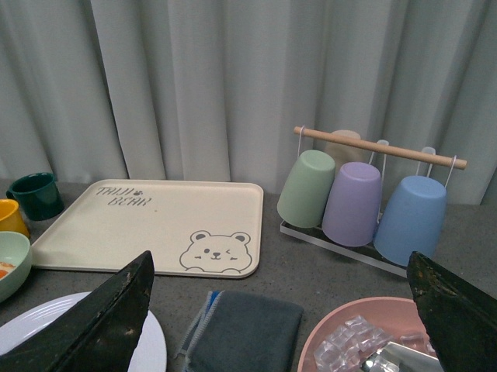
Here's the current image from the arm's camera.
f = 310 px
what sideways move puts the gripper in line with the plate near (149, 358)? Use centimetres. left by 12.1 centimeters
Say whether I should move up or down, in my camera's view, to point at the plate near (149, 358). down
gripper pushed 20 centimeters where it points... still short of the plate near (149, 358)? no
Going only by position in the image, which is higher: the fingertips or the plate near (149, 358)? the fingertips
